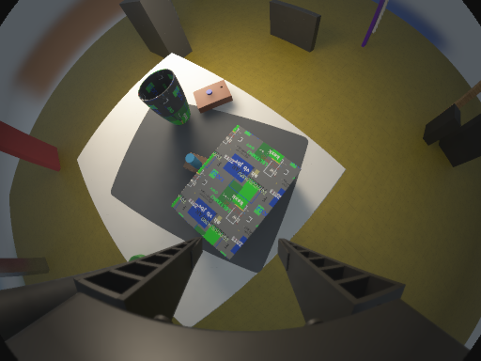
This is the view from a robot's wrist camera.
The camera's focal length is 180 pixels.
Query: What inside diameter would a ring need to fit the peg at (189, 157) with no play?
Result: 0.020 m
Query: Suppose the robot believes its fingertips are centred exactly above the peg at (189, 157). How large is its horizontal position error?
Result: 0.190 m
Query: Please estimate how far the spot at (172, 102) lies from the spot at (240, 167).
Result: 0.216 m
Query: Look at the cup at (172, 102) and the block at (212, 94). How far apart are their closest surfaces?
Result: 0.022 m
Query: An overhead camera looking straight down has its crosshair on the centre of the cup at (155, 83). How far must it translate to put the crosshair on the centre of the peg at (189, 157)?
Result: 0.174 m
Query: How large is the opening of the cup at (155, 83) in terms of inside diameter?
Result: 0.091 m
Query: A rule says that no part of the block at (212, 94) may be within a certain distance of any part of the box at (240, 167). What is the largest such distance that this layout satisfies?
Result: 0.130 m
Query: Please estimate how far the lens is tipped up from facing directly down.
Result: 14 degrees
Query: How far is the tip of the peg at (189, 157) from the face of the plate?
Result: 0.051 m
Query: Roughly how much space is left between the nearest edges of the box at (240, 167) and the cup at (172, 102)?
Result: 0.152 m
